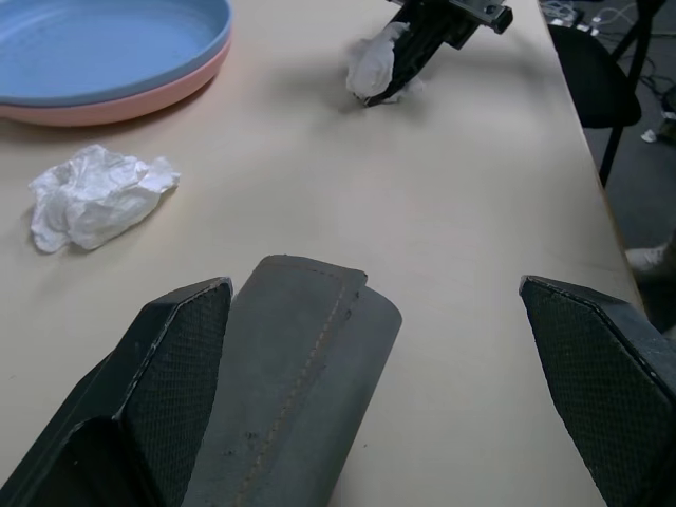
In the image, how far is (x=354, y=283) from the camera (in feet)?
0.504

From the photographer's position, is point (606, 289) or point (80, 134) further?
point (80, 134)

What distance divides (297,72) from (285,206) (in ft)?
0.497

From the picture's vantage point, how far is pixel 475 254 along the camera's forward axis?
0.700ft

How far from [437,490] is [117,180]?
0.202 m

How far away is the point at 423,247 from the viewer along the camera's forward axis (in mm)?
216

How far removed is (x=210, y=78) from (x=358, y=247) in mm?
202

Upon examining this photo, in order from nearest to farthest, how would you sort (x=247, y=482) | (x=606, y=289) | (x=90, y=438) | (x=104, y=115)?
(x=90, y=438) < (x=247, y=482) < (x=606, y=289) < (x=104, y=115)

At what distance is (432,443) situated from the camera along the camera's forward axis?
156 mm

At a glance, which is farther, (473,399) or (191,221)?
(191,221)

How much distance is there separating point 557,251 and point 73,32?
1.365ft

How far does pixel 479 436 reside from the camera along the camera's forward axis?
157mm

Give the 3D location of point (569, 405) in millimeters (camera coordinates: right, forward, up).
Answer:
(46, 81, -29)

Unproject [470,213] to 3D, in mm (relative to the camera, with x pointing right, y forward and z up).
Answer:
(74, 231, 24)

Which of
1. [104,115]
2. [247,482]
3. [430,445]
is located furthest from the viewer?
[104,115]

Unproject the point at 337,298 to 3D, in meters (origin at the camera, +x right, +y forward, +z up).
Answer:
(0.000, 0.150, -0.015)

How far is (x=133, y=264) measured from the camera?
20.9 cm

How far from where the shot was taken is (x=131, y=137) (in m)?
0.274

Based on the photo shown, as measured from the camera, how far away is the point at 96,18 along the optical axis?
37.1 centimetres

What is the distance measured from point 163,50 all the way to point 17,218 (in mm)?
184

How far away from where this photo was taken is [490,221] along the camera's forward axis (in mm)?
228

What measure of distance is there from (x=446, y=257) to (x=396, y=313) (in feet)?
0.204

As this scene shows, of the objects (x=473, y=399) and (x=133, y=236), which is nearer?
(x=473, y=399)
